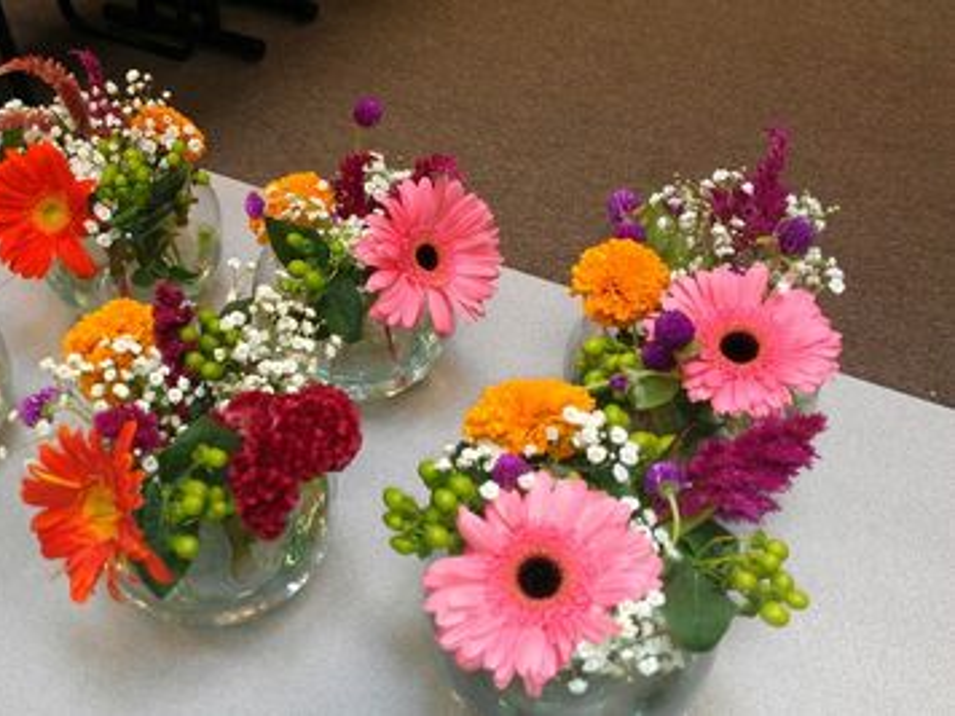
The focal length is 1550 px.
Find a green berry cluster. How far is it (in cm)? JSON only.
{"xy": [197, 500], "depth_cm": 69.1}
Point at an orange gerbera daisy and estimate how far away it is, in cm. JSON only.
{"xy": [89, 508], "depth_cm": 70.2}
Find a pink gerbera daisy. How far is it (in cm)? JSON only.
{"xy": [537, 580], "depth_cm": 64.7}
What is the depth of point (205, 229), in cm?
95.0
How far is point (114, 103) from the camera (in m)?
0.922
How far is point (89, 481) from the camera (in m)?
0.698
